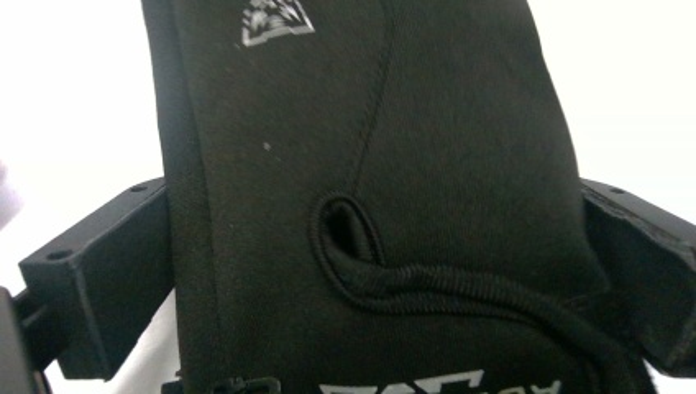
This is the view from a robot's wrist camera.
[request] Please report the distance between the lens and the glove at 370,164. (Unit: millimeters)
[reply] That's 89 mm.
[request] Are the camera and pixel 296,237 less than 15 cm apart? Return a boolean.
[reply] True
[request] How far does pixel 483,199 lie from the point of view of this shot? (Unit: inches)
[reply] Pixel 483,199 sits about 3 in away.
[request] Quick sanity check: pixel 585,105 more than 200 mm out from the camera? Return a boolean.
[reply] False
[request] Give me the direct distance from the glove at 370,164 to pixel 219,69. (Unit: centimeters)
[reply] approx 5 cm
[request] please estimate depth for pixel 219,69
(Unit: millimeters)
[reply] It's roughly 95 mm from the lens.
